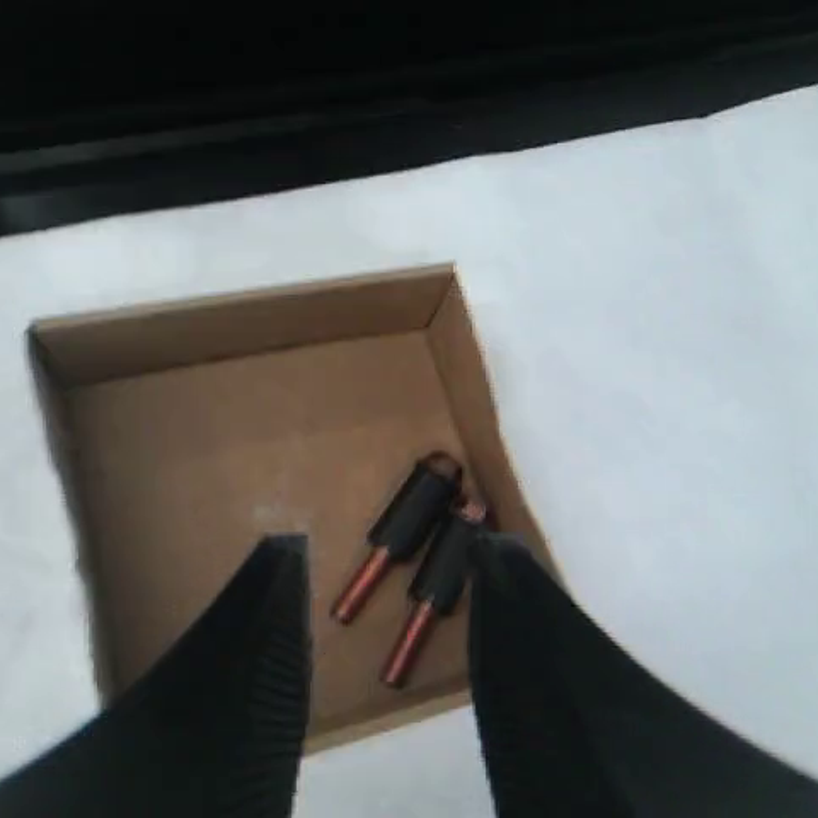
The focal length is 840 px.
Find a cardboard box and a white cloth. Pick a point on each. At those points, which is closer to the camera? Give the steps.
Cardboard box: at (215, 425), depth ≈ 31.0 cm
White cloth: at (696, 293), depth ≈ 37.7 cm
Depths: 31.0 < 37.7
Closer: cardboard box
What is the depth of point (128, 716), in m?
0.074
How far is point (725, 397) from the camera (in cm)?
36.1
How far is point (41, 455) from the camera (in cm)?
29.5
